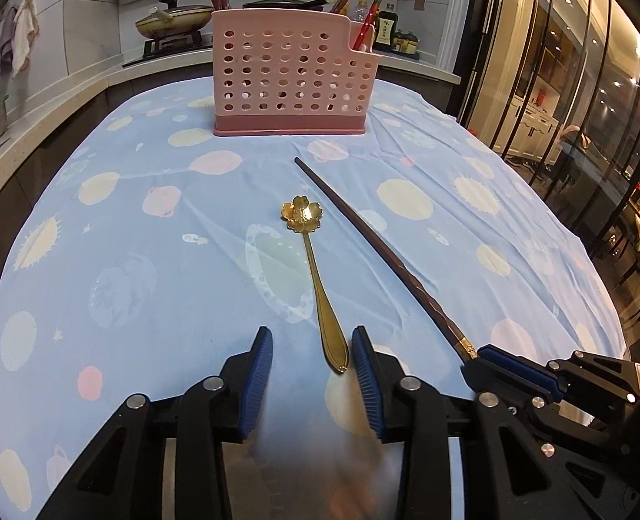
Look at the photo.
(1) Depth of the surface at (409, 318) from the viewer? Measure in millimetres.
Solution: 142
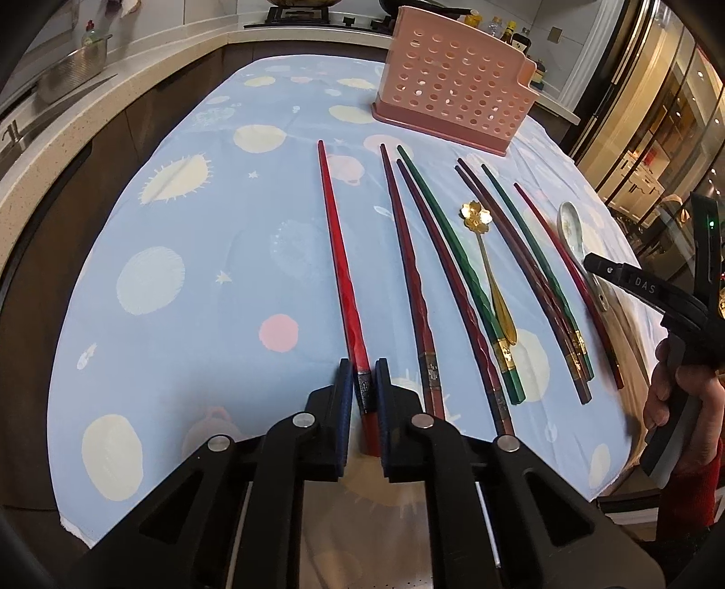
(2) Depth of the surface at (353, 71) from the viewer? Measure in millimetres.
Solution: 377
